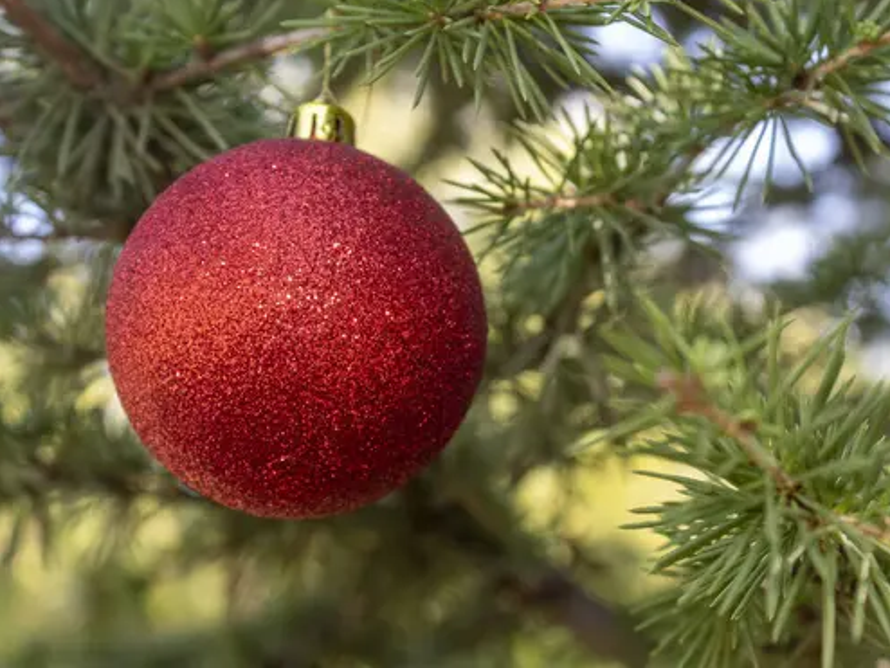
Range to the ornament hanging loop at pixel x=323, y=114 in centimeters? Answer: about 25.2 centimeters
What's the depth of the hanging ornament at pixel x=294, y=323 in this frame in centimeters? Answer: about 21.8 centimeters
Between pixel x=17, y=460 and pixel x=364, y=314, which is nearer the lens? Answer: pixel x=364, y=314
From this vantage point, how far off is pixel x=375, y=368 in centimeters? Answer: about 22.1 centimeters
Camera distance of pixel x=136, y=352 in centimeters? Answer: about 22.6 centimeters
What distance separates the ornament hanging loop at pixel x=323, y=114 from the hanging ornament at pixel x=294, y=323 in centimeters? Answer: about 4.7 centimeters
